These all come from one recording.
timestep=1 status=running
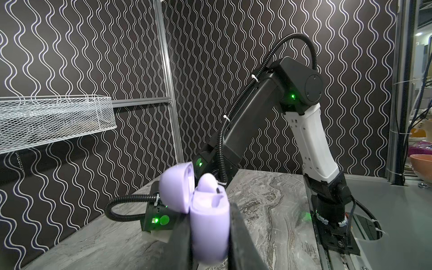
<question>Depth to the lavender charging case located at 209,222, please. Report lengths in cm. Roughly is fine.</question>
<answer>About 7 cm.</answer>
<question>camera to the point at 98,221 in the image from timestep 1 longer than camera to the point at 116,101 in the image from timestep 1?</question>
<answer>No.</answer>
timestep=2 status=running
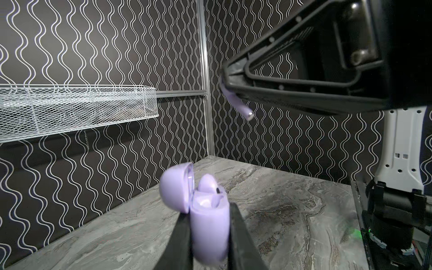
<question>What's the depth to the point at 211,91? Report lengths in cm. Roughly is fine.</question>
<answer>About 100 cm.</answer>
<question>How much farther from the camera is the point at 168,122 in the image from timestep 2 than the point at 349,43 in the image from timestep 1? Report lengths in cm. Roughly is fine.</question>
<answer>25 cm.</answer>
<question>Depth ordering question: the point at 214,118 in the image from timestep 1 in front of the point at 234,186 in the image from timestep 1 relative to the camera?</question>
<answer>No.</answer>
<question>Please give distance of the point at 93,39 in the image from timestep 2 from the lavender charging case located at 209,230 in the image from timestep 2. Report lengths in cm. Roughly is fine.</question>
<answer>About 72 cm.</answer>
